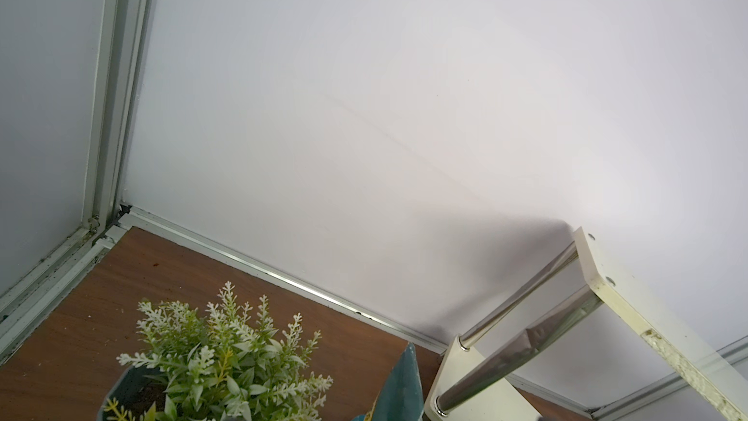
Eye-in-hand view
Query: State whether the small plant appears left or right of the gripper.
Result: left
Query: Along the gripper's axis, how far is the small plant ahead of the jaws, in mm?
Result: approx. 99mm
